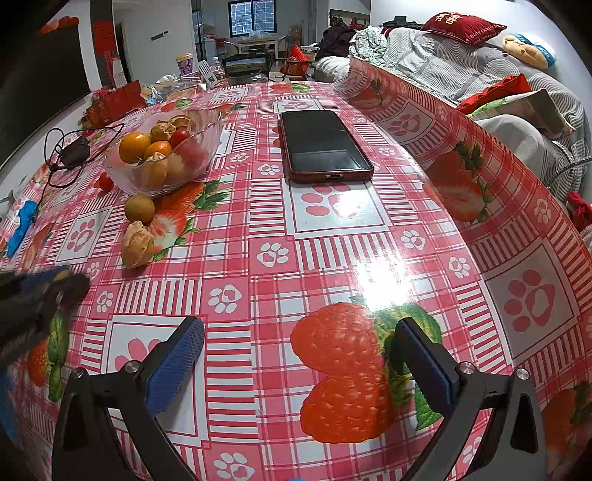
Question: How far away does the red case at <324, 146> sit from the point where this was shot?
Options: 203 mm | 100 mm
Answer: 203 mm

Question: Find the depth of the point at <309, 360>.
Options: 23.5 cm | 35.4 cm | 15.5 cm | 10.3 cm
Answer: 10.3 cm

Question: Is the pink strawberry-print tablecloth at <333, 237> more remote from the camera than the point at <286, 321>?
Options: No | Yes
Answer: Yes

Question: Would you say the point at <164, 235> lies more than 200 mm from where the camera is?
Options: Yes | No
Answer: No

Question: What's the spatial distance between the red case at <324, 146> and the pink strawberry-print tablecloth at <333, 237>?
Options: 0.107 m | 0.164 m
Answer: 0.107 m

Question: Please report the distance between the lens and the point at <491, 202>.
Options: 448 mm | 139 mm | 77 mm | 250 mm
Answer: 139 mm

